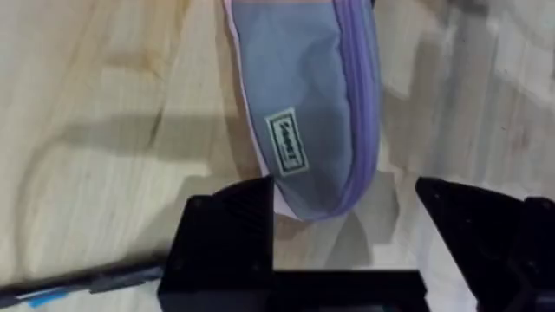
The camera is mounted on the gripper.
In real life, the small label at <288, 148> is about 0.04 m long.
